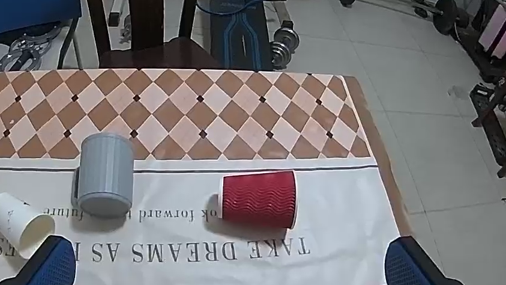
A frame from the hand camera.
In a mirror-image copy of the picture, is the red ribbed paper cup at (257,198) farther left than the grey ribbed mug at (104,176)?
Yes
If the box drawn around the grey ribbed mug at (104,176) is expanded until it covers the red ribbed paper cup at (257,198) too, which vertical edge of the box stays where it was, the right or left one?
Left
